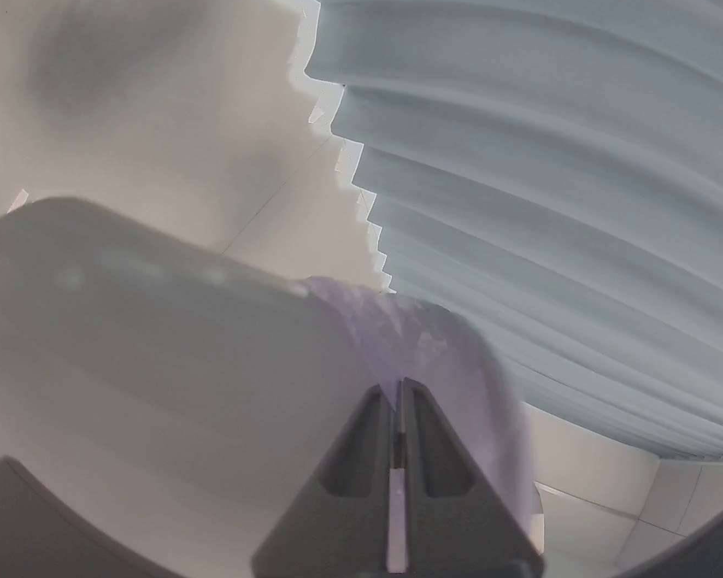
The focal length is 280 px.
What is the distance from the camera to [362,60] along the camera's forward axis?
36.0 cm

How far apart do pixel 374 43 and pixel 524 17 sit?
22.9cm

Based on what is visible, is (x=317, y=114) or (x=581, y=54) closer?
(x=581, y=54)

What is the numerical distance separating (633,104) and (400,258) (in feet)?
3.014

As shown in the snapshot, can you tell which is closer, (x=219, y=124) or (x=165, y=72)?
(x=165, y=72)

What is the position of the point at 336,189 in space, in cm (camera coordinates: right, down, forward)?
(-7.2, -27.0, 74.7)

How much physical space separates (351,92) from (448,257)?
547mm

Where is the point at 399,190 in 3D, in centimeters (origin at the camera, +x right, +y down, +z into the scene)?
(8.9, -23.1, 63.8)

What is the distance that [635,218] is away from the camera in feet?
1.087

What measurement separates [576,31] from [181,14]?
56.9 cm

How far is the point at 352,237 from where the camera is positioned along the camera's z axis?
0.962 metres

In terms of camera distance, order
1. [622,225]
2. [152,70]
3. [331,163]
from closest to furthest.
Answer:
[152,70] → [622,225] → [331,163]

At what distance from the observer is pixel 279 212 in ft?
2.129

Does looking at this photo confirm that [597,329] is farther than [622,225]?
Yes

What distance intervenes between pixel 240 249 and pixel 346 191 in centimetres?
34.4

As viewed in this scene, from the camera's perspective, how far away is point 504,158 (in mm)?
393

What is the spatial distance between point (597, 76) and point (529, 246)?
0.401 metres

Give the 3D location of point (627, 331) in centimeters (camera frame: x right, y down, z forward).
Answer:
(76.6, 16.0, 62.8)

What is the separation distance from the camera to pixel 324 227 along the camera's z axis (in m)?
0.812

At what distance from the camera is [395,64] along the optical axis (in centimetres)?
33.5

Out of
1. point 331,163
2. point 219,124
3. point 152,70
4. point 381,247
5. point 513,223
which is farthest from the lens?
point 381,247

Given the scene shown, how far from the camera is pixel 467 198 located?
563 mm

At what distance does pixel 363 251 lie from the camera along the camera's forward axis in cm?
108.3
